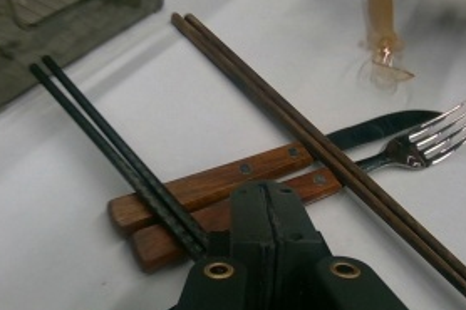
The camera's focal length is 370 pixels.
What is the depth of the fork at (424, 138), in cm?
22.0
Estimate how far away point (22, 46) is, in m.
0.169
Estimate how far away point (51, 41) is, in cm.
18.2
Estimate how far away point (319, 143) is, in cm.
18.3
